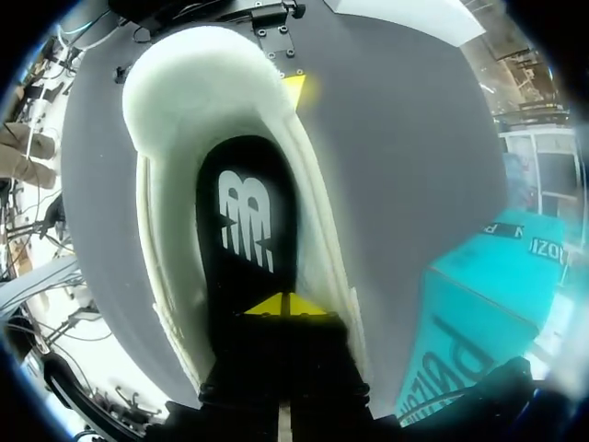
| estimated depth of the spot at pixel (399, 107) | 14.3 cm |
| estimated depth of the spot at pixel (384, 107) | 14.2 cm |
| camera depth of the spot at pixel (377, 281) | 16.5 cm |
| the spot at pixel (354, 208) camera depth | 15.2 cm |
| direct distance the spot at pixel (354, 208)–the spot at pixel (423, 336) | 19.6 cm |
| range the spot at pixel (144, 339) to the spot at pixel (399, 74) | 41.8 cm |
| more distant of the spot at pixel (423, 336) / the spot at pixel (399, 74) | the spot at pixel (423, 336) |
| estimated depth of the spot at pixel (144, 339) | 15.3 cm |
